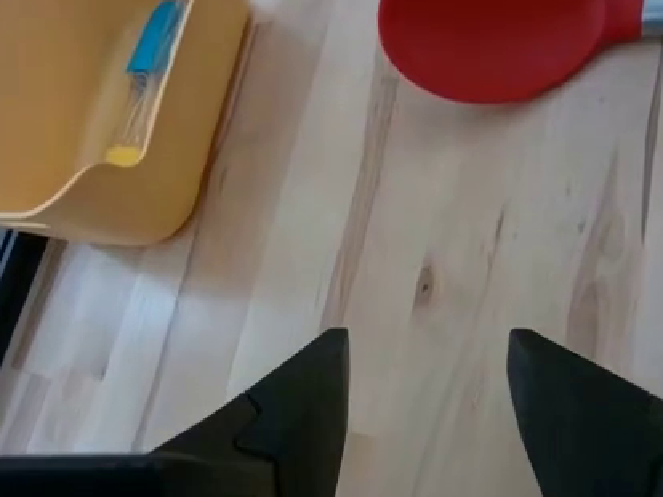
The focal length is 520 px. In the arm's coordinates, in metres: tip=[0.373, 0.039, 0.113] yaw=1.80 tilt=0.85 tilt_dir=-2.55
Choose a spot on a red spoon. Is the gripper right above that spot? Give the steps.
Red spoon: pixel (494, 31)
Where the gripper would land: (512, 414)
Error right in the image ≈ 0.016 m (as if seen from straight overhead; perspective puts the point's pixel left of the landing spot)
Error up in the image ≈ 0.155 m
Image right, in the arm's axes = (cos(yaw), sin(yaw)) = (cos(1.80), sin(1.80)) = (-0.227, 0.974)
Image up, in the arm's axes = (-sin(yaw), cos(yaw)) = (-0.974, -0.227)
Move = error right × image right + error up × image up = 0.016 × (-0.227, 0.974) + 0.155 × (-0.974, -0.227) = (-0.155, -0.020) m
New position = tip + move = (0.373, 0.039) + (-0.155, -0.020) = (0.218, 0.019) m
Length of the move = √((-0.155)² + (-0.020)²) = 0.156 m
Lined up (within 0.02 m)? 0.156 ≥ 0.02, so no
